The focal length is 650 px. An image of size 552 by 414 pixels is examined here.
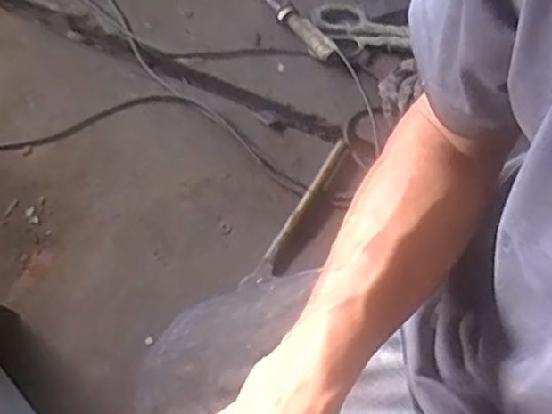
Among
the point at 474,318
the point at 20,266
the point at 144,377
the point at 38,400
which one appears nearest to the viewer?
the point at 474,318

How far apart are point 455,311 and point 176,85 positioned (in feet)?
1.86

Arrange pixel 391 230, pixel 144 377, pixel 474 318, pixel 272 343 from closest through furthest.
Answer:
1. pixel 391 230
2. pixel 474 318
3. pixel 272 343
4. pixel 144 377

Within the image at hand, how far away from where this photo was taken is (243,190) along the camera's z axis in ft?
2.68

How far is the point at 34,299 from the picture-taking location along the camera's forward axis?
774mm

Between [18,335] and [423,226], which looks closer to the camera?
[423,226]

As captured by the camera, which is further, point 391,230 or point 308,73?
point 308,73

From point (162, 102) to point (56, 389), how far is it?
0.38 m

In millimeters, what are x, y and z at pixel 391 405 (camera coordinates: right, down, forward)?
(86, 149, 483)

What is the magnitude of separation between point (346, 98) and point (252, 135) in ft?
0.43

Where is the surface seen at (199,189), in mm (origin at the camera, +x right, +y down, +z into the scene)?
(-96, -23, 821)

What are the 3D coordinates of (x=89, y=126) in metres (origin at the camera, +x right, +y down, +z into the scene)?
(-0.245, -0.106, 0.864)

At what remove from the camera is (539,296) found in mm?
352

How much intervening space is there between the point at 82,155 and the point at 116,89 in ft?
0.34

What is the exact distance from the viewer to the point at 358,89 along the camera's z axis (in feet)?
2.78

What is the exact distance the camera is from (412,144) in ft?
1.32

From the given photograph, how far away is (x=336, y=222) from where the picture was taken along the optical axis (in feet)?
2.58

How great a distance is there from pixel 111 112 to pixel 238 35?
202 mm

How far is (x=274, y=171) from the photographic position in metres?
0.82

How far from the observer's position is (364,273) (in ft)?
1.17

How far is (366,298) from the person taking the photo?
13.67 inches

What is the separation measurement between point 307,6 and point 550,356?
0.65 meters
